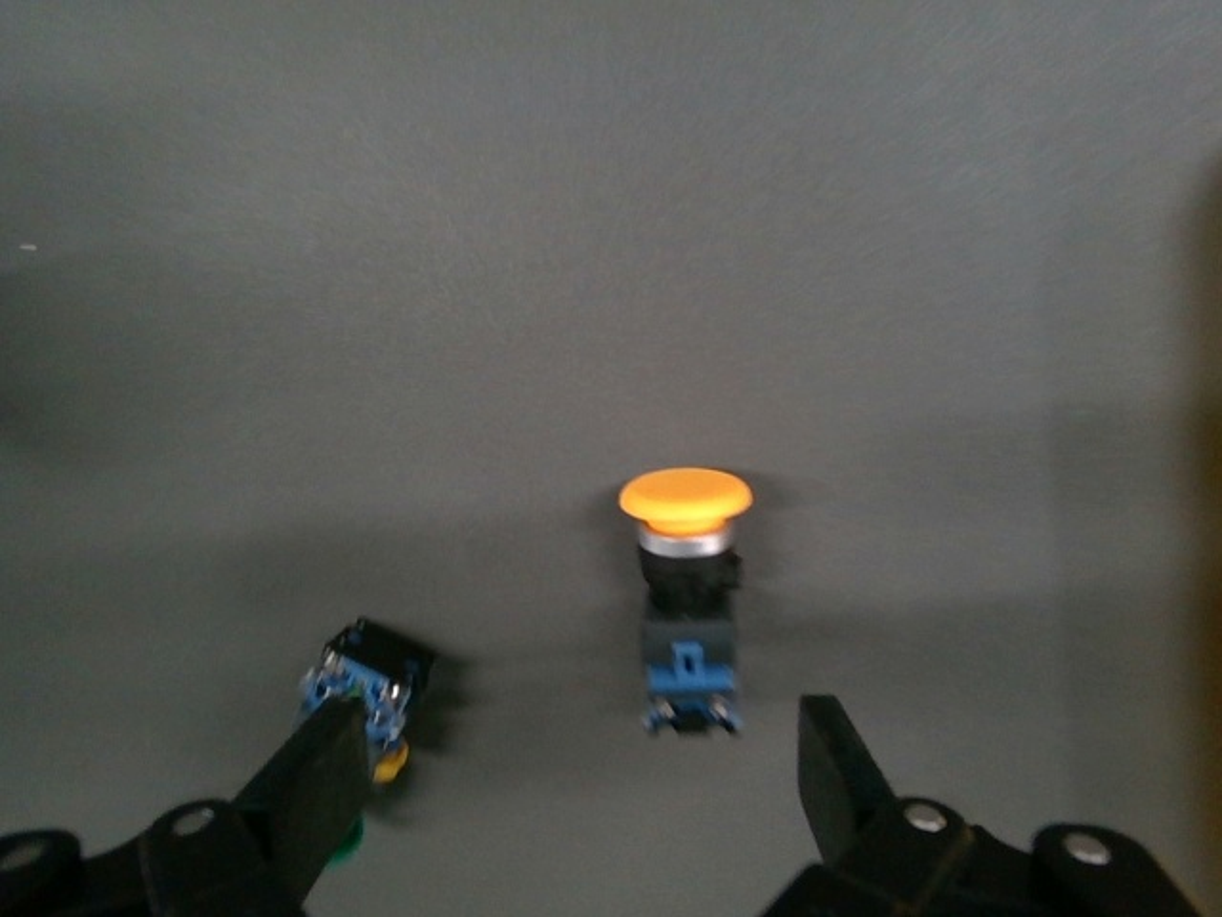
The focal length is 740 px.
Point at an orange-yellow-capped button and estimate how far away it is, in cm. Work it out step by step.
Position in the image: (676, 501)
Edge pixels: (619, 502), (751, 502)
Span in pixels = 751 - 619 = 132 px
Physical span ≈ 4.0 cm
Depth = focal length * physical span / span in pixels = 740 * 4.0 / 132 = 22.4 cm
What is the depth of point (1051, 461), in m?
0.238
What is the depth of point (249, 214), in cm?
24.7
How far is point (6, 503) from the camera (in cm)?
27.4
